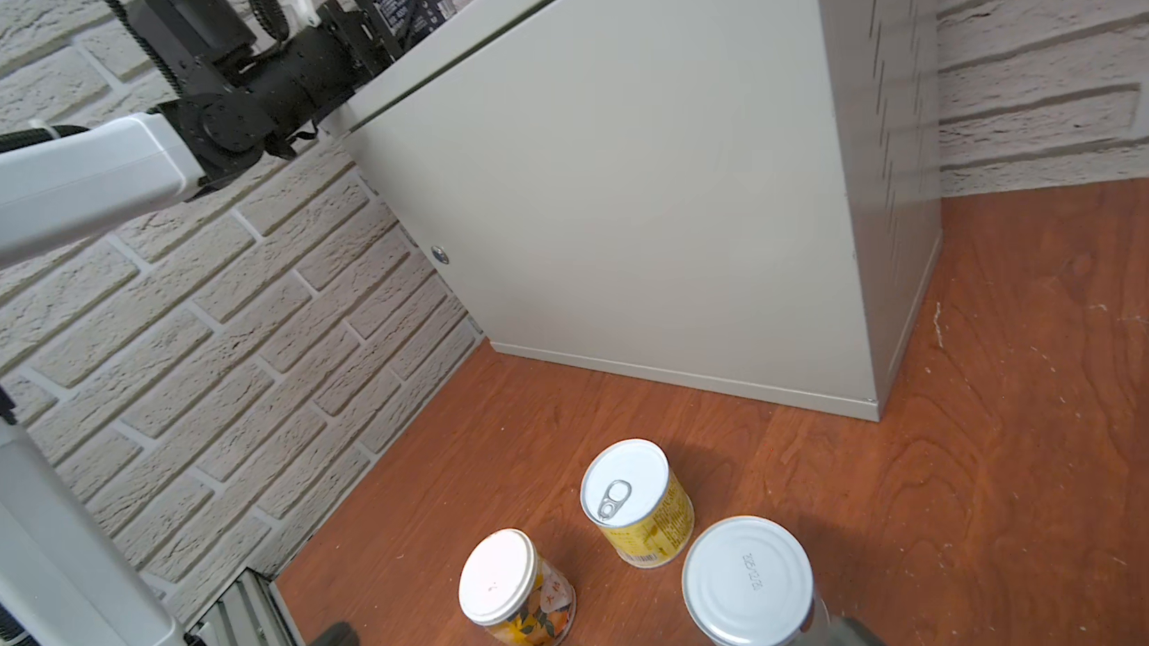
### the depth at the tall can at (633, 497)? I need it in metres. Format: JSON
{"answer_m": 0.355}

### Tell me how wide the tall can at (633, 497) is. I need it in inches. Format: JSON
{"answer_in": 2.7}

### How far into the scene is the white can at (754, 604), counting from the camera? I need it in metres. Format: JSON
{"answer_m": 0.264}

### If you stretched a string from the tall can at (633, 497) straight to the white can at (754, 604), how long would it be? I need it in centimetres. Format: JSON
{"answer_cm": 11.4}

